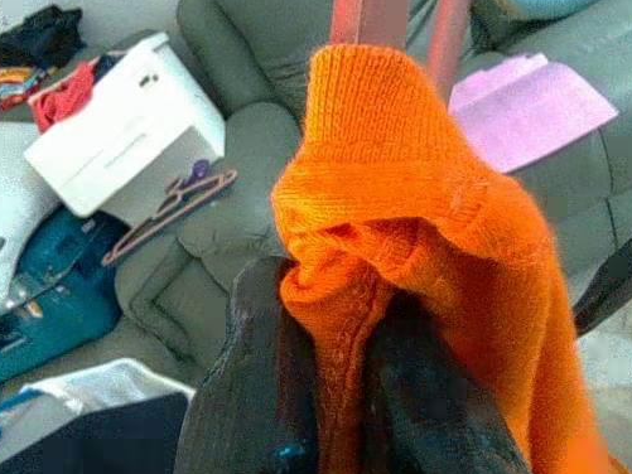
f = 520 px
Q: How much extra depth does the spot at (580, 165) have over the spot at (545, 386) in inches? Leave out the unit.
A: 32.6
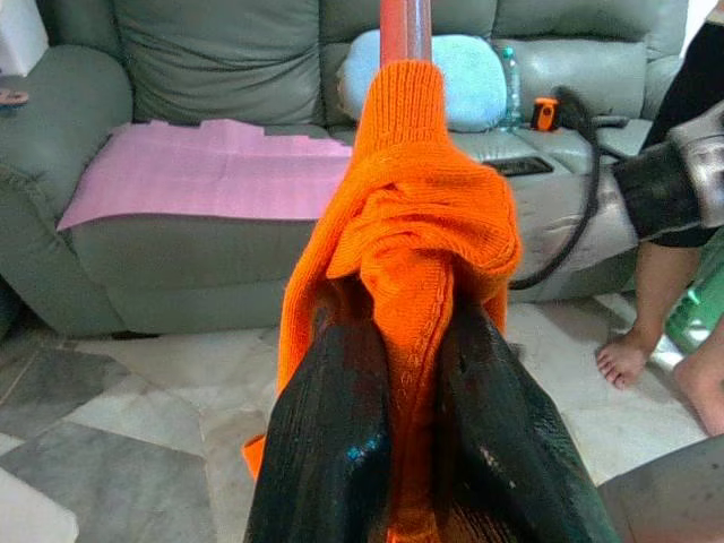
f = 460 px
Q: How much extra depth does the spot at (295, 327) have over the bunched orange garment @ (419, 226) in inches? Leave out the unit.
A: 1.0
